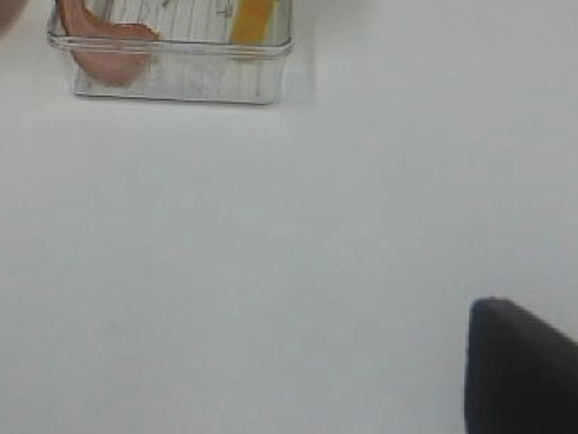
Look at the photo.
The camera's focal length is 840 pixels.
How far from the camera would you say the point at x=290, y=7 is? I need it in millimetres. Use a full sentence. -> The point at x=290, y=7 has a depth from the camera of 463 mm.
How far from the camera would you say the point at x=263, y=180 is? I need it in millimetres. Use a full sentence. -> The point at x=263, y=180 has a depth from the camera of 443 mm.
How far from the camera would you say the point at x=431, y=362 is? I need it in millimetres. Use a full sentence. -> The point at x=431, y=362 has a depth from the camera of 389 mm.
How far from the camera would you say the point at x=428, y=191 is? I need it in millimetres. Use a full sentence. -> The point at x=428, y=191 has a depth from the camera of 445 mm.
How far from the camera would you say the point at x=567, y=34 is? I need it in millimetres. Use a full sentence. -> The point at x=567, y=34 has a depth from the camera of 523 mm.
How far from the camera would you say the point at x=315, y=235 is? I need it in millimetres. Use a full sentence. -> The point at x=315, y=235 has a depth from the camera of 424 mm.
